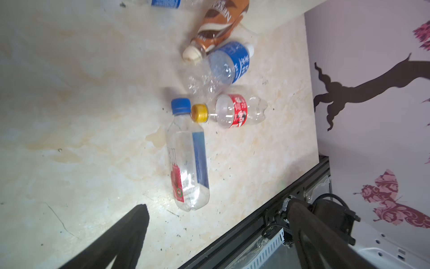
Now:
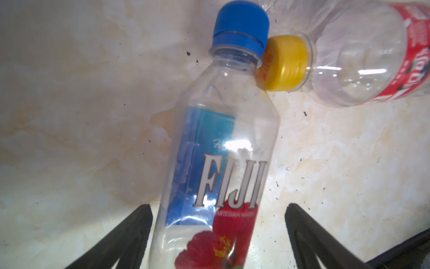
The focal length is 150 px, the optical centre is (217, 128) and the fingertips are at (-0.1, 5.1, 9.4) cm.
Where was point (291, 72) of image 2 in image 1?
[202, 116]
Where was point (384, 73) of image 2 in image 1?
[232, 117]
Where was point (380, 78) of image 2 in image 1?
[231, 118]
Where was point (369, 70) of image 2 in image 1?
[228, 115]
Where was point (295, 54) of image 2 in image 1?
[202, 111]
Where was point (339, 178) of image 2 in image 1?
[236, 162]
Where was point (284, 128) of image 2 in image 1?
[207, 139]
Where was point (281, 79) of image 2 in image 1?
[199, 118]
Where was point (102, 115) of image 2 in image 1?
[123, 136]
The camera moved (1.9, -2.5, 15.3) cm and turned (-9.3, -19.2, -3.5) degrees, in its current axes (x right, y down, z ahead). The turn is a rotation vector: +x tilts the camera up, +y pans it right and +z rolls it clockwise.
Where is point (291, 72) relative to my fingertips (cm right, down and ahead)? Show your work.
Same point in image 1: (202, 116)
Lens distortion: small
Without the rotation = (202, 116) rotated by (9.3, 19.2, 3.5) degrees = (255, 91)
Shift in x = 255 − 291 = -36 px
Pixels from centre = 255 − 217 = 38 px
Depth = (focal length × move right − pixels from centre × move ahead) ÷ shift = (150 × 1.9 − 38 × 15.3) ÷ (-36) = (285 − 581.4) ÷ (-36) = -296.4 ÷ (-36) = 8.2 cm
Right of the camera ≈ 4.1 cm
Down from the camera ≈ -2.9 cm
From the fingertips = (right, down, depth) − fingertips = (4.1, -2.9, 8.2) − (-0.1, 5.1, 9.4) = (4.2, -8.0, -1.2) cm
Would closing now pinch that exact spot? no
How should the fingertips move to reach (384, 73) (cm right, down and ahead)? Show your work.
Same point in image 1: (232, 117)
Lens distortion: small
Without the rotation = (232, 117) rotated by (9.3, 19.2, 3.5) degrees = (290, 92)
Shift in x = 290 − 384 = -94 px
Pixels from centre = 290 − 217 = 73 px
Depth = (focal length × move right − pixels from centre × move ahead) ÷ shift = (150 × 1.9 − 73 × 15.3) ÷ (-94) = (285 − 1116.9) ÷ (-94) = -831.9 ÷ (-94) = 8.8 cm
Right of the camera ≈ 9.9 cm
Down from the camera ≈ -3.0 cm
From the fingertips = (right, down, depth) − fingertips = (9.9, -3.0, 8.8) − (-0.1, 5.1, 9.4) = (10.0, -8.1, -0.6) cm
Would closing now pinch that exact spot? no
